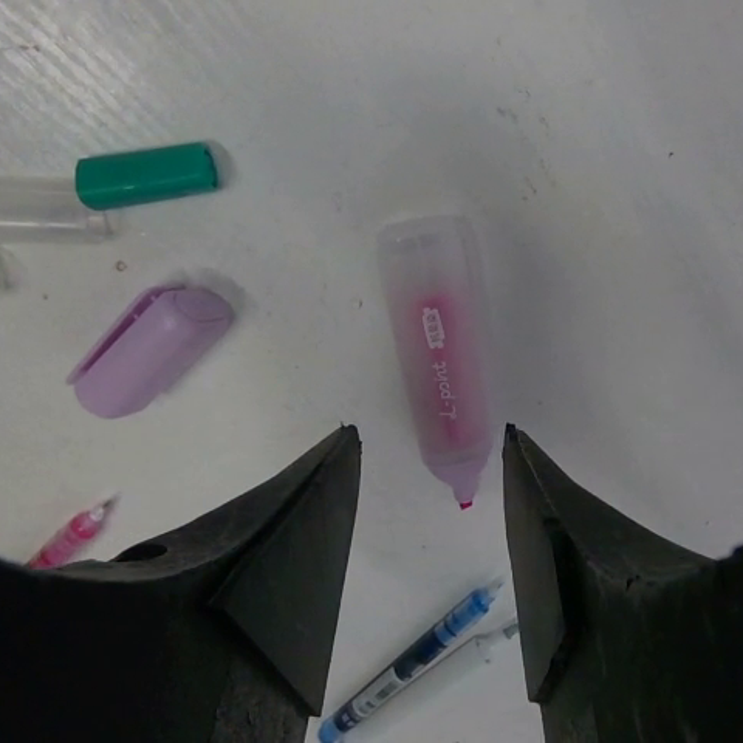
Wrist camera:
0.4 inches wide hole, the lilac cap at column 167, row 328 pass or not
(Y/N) N.
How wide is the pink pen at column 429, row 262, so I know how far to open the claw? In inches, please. About 1.0 inches.
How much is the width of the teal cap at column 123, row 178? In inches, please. About 0.5 inches.
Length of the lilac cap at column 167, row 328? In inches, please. About 1.7 inches.
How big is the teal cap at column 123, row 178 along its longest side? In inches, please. About 1.3 inches.
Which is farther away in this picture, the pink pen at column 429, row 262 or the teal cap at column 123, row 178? The pink pen.
